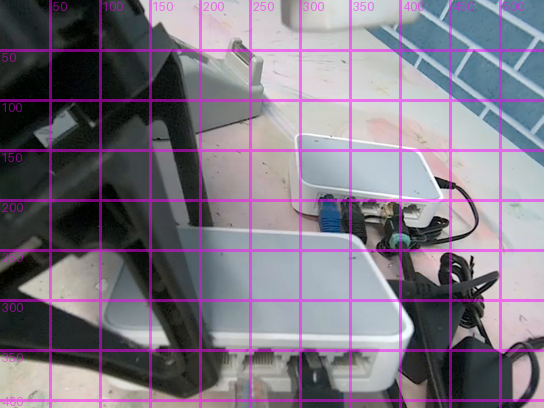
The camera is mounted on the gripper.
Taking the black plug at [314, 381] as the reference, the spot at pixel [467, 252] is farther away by 20.2 centimetres.
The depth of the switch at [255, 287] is 13.7 centimetres.
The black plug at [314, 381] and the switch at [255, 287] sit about 3.8 centimetres from each other.
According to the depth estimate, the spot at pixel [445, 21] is 58.4 centimetres from the camera.
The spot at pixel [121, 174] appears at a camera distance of 6.9 centimetres.
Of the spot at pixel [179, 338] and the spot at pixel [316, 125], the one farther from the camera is the spot at pixel [316, 125].
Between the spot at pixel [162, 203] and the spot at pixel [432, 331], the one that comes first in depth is the spot at pixel [162, 203].
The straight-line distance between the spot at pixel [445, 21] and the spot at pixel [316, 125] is 32.0 centimetres.
